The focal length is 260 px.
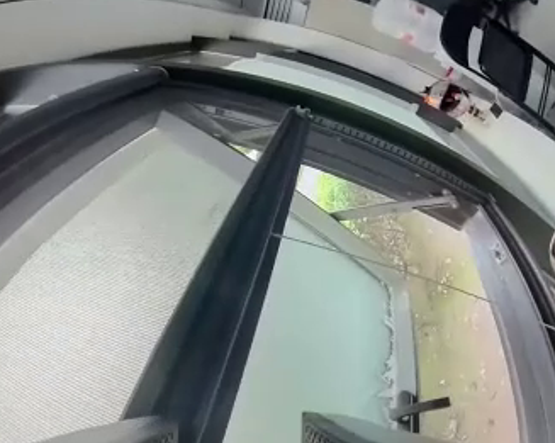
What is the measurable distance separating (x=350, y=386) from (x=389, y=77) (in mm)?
2872

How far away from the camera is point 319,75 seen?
195.1 centimetres

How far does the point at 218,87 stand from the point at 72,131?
0.329 meters

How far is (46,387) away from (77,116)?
34.8cm

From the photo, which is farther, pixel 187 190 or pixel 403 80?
pixel 403 80

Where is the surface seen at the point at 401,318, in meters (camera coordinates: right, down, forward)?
(0.321, 0.228, 0.594)

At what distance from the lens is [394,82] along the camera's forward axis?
246.4cm

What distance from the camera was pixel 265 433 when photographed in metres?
0.260

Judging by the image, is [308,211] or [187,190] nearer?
[187,190]

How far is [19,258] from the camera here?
22.4 centimetres

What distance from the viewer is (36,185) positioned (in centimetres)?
25.5

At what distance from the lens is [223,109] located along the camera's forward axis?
554 mm

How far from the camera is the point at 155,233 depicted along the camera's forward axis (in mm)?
374

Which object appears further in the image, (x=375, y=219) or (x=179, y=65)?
(x=375, y=219)

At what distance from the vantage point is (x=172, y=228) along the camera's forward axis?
401mm

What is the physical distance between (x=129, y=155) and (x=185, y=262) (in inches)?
9.91

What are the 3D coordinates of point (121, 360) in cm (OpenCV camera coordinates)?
(-17.8, 15.1, 22.7)
